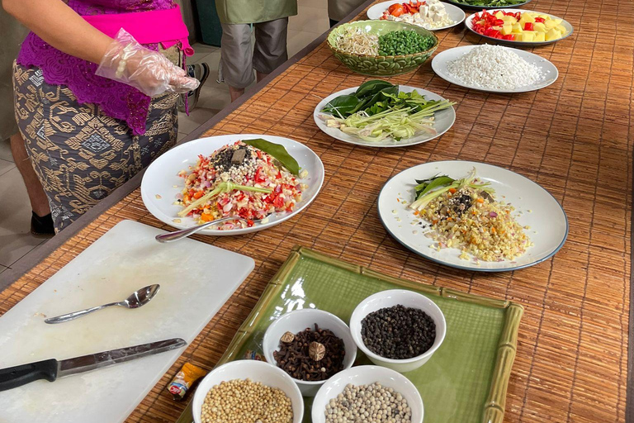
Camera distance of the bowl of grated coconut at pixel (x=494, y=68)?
144.0 centimetres
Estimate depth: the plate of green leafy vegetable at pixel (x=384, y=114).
131.8 centimetres
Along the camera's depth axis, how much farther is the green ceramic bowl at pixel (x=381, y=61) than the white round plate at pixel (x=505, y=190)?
30.4 centimetres
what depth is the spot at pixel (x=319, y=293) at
99.6 centimetres
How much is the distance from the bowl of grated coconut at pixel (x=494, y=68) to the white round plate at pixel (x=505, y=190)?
38.0 centimetres
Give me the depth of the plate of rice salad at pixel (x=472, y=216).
107.4 centimetres
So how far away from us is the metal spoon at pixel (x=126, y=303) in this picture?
97.3 centimetres
